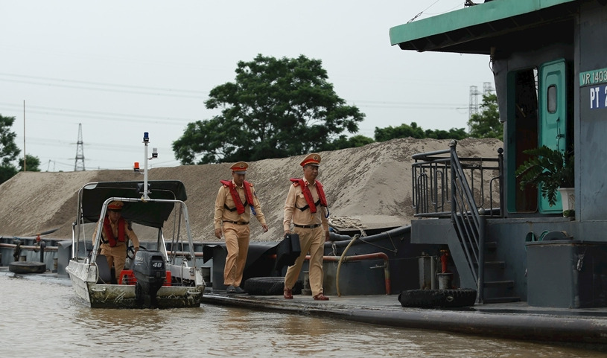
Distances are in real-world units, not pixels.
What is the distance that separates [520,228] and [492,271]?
2.19 ft

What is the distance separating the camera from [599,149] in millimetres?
11016

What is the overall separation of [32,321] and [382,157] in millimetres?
25277

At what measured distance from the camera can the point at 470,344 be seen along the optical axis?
9.38 meters

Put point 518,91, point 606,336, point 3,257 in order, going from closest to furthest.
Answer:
point 606,336, point 518,91, point 3,257

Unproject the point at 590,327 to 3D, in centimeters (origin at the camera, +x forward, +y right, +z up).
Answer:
(873, 268, -139)

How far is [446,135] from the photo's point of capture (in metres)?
58.7

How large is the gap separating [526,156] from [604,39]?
3128 millimetres

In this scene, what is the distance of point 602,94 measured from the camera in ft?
36.1

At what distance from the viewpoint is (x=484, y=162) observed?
35.3 metres

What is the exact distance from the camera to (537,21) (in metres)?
11.9

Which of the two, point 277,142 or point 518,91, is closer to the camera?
point 518,91

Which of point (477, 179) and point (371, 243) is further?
point (477, 179)

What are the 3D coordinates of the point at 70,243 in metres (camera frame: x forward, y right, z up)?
(24.23, -6.06, -1.66)

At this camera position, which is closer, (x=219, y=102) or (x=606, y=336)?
(x=606, y=336)

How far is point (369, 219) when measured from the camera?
27922 millimetres

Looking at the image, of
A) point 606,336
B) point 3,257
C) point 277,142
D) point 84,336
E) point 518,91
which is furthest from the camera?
point 277,142

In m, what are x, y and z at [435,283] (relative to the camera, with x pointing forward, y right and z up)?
(13.52, 1.91, -1.52)

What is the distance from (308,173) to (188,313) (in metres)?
2.70

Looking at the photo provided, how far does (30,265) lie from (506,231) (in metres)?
17.4

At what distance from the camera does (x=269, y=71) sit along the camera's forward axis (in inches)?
2271

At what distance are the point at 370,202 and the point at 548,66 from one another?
2019 cm

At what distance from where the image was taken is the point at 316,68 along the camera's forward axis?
57.5 m
